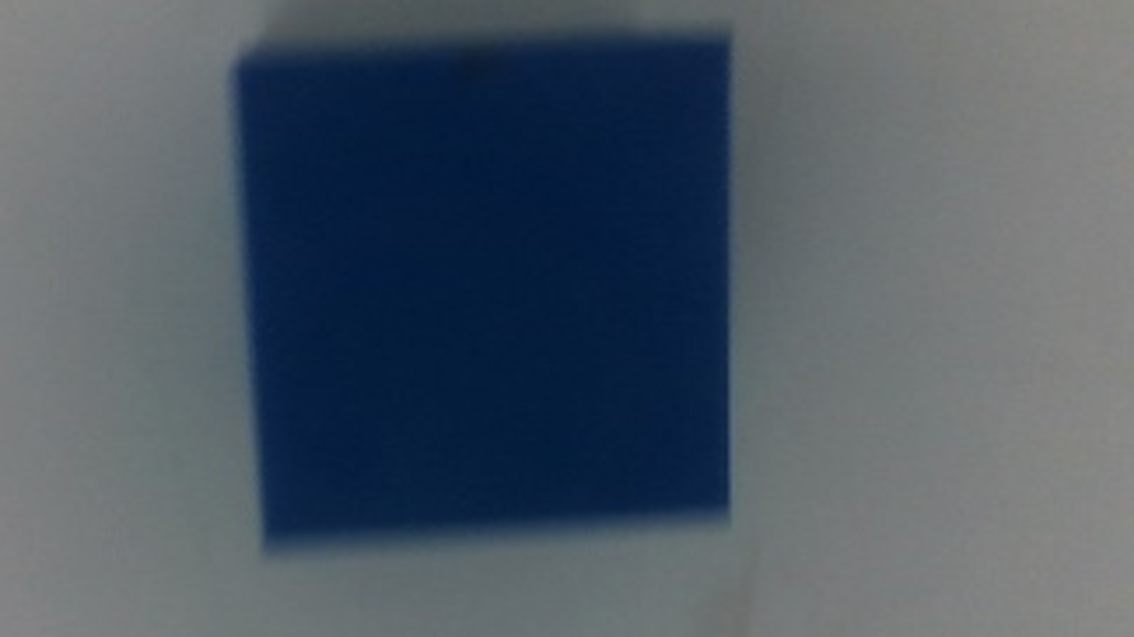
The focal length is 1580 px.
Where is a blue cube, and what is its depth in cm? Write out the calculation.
Location: (481, 176)
Opposite edges: (480, 44), (499, 527)
Span in the image = √((499 − 480)² + (527 − 44)²) = 483 px
Actual span ≈ 5.1 cm
Depth = focal length × actual span ÷ span in the image = 1580 × 5.1 ÷ 483 = 16.7 cm
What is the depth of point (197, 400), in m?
0.21
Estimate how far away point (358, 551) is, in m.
0.22
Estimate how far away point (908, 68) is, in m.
0.21
